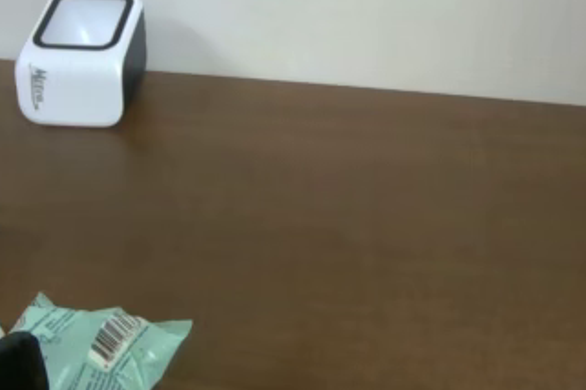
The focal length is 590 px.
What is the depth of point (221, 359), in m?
0.31
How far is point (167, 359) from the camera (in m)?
0.28
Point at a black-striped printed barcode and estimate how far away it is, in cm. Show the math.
Position in the image: (121, 327)
Endpoints: (97, 357), (130, 316)
Size in pixels = sqrt((130 - 97)^2 + (357 - 316)^2) = 53 px
Real size: about 2.3 cm
Depth = focal length * real size / size in pixels = 590 * 2.3 / 53 = 25.6 cm
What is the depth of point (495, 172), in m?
0.50
